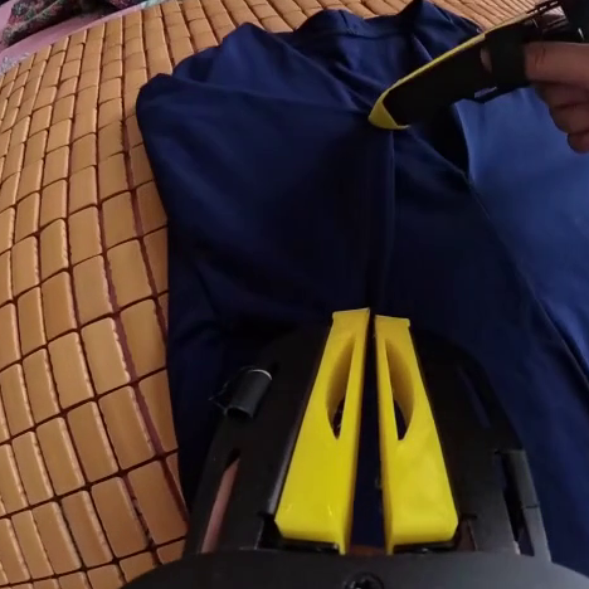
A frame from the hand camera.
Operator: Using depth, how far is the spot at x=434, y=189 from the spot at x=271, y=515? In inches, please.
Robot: 7.8
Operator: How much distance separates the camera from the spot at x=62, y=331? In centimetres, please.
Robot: 18.5
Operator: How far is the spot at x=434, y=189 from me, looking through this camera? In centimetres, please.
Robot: 20.2
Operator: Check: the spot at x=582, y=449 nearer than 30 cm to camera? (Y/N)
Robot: Y
